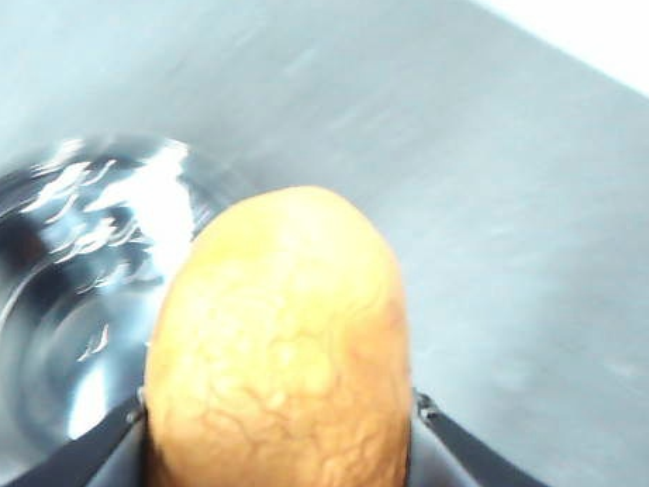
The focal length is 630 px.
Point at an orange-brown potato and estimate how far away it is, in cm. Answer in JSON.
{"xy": [276, 383], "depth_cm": 10.7}
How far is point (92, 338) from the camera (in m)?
0.500
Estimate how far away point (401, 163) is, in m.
0.590
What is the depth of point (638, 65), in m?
0.631
